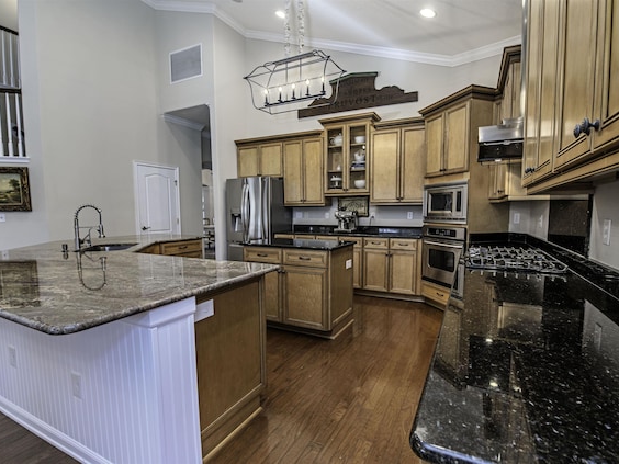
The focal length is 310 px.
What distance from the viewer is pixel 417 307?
3.94m

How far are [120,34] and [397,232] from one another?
540 centimetres

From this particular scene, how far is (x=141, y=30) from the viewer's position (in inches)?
211

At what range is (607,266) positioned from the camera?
1.41 meters

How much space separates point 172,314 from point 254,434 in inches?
38.2

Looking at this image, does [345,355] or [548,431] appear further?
[345,355]

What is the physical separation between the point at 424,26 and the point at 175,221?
516cm

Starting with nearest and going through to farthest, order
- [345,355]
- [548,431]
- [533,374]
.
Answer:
[548,431] < [533,374] < [345,355]

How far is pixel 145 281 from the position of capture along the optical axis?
1.48m

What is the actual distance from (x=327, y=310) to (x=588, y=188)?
2.11 m

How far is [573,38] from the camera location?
839 mm

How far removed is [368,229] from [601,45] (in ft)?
14.2

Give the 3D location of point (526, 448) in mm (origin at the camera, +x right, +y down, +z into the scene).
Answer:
(304, 303, 424)

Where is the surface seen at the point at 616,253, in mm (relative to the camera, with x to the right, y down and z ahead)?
(1378, 99, 1342)

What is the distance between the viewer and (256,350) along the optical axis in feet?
6.31

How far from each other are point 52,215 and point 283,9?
4.35 m

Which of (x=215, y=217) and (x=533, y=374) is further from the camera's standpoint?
(x=215, y=217)

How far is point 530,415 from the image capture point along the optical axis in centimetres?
49

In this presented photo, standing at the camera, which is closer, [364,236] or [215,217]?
[364,236]

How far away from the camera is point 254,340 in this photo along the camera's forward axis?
6.24 feet

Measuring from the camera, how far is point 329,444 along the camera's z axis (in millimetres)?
1658

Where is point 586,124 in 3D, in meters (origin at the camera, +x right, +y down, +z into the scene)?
(0.63, -0.25, 0.68)

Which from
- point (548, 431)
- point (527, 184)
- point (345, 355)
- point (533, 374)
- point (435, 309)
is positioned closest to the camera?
point (548, 431)
